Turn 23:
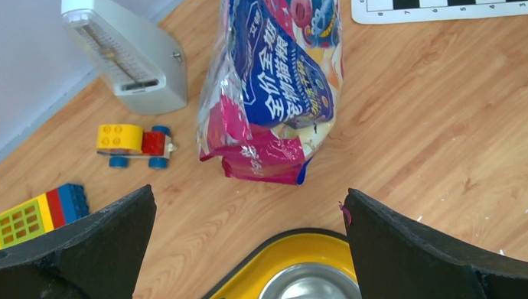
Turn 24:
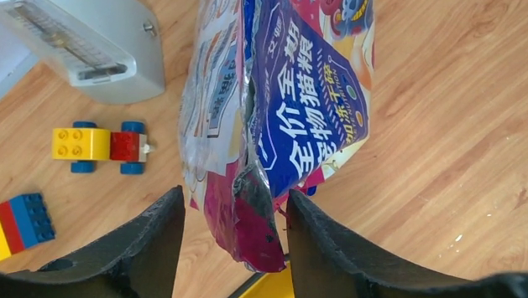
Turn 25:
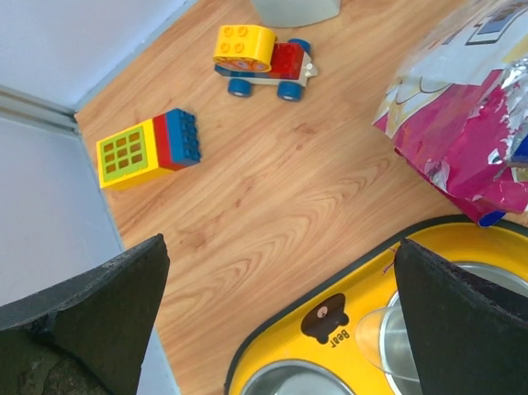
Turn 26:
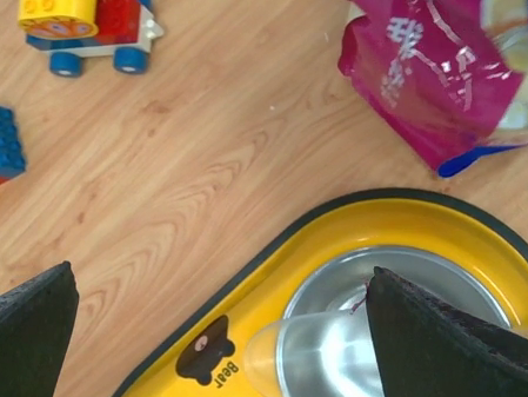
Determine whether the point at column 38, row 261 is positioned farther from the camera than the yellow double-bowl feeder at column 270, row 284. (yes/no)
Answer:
yes
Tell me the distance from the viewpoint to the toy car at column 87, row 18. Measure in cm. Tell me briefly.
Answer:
I'd estimate 36.1 cm.
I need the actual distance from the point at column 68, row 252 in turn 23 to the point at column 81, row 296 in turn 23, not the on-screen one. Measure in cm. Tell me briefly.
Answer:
It's about 1.4 cm.
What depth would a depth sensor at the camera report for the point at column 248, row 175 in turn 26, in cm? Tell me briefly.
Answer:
Around 38.9 cm.
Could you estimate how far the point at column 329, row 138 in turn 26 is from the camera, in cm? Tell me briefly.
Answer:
Maybe 37.5 cm.
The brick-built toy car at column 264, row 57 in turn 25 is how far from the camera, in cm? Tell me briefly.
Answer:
Looks like 38.0 cm.
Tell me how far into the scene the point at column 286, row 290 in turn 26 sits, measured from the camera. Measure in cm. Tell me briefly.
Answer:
Maybe 32.7 cm.
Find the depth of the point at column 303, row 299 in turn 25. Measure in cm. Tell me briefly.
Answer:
Depth: 40.8 cm.
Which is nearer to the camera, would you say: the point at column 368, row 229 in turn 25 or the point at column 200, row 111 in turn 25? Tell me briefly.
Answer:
The point at column 368, row 229 in turn 25 is closer to the camera.
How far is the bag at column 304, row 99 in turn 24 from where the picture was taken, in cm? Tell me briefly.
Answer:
Somewhere near 20.2 cm.
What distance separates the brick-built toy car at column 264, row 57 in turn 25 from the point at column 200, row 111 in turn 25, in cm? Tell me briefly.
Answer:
They're about 14.7 cm apart.
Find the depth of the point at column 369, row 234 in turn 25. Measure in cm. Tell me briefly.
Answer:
It's 38.9 cm away.
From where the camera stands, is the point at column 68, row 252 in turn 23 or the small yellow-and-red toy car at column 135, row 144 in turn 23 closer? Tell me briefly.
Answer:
The point at column 68, row 252 in turn 23 is closer to the camera.
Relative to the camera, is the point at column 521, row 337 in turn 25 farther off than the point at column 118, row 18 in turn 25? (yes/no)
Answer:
no
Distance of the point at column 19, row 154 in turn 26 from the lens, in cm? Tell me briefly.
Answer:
Close to 44.4 cm.
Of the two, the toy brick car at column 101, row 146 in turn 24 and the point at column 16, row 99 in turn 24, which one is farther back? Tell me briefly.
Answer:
the point at column 16, row 99 in turn 24
